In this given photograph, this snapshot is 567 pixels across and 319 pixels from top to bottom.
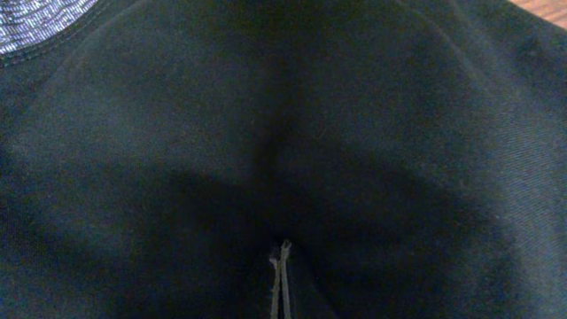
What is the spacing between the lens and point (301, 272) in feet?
0.231
